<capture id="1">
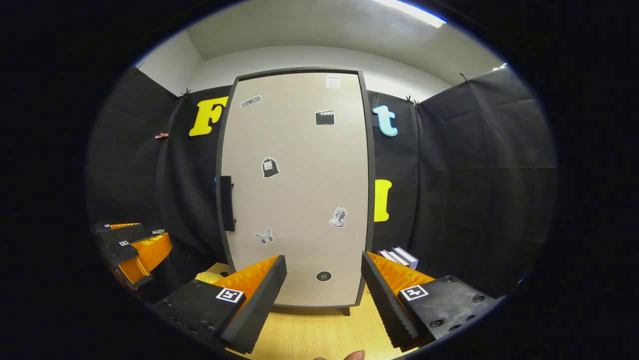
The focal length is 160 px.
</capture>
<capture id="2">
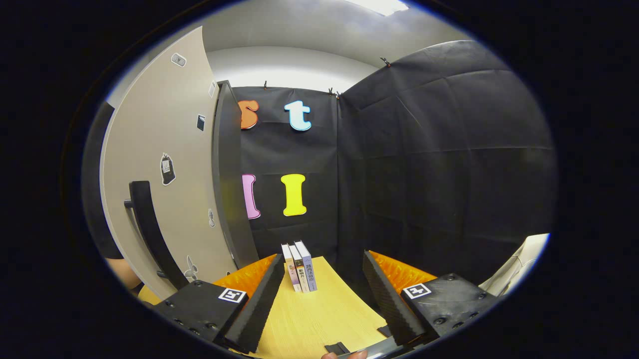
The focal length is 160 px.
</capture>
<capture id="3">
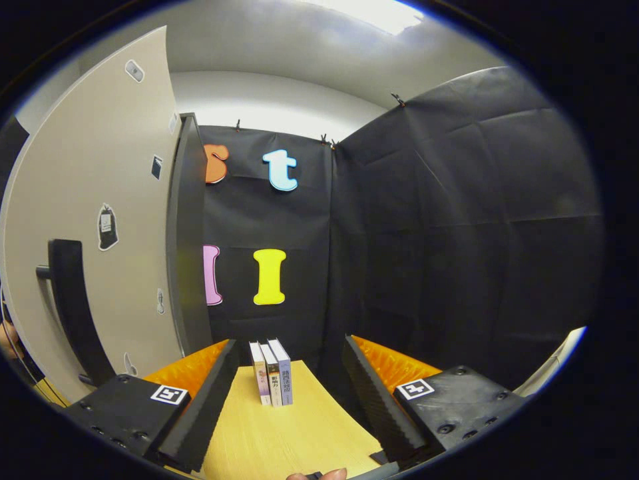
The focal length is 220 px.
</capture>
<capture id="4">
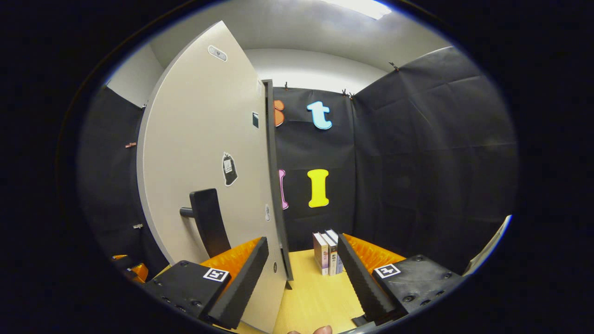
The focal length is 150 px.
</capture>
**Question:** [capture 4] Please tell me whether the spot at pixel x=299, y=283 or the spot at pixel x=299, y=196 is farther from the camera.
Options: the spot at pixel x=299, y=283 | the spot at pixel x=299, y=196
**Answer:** the spot at pixel x=299, y=196

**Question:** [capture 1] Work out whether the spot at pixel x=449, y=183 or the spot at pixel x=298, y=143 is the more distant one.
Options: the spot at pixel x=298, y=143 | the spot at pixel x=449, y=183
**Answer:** the spot at pixel x=449, y=183

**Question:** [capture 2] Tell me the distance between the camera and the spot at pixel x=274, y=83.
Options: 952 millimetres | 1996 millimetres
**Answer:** 952 millimetres

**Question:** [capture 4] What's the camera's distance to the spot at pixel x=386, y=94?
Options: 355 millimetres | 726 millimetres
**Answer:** 726 millimetres

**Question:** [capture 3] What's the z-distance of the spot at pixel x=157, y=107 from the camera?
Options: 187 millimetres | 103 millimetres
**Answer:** 187 millimetres

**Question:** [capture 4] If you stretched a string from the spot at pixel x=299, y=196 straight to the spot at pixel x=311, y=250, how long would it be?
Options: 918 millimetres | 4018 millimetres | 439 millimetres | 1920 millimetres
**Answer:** 439 millimetres

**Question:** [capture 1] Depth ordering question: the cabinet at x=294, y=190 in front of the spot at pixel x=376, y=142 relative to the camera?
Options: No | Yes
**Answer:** Yes

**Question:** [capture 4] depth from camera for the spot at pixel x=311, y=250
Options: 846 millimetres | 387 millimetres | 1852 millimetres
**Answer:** 846 millimetres

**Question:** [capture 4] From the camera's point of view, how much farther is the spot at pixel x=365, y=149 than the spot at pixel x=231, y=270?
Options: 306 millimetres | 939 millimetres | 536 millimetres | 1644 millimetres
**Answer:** 939 millimetres

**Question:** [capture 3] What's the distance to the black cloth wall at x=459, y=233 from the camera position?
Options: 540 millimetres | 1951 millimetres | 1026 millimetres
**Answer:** 540 millimetres

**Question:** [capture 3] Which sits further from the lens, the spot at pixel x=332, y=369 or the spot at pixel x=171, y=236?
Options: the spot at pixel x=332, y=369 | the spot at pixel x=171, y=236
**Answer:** the spot at pixel x=332, y=369

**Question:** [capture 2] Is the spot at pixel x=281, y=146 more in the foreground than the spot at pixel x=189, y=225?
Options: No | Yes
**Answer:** No

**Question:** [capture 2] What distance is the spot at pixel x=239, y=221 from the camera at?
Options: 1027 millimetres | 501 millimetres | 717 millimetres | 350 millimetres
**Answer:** 501 millimetres

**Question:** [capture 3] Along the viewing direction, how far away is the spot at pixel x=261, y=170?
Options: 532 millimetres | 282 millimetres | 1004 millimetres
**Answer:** 1004 millimetres

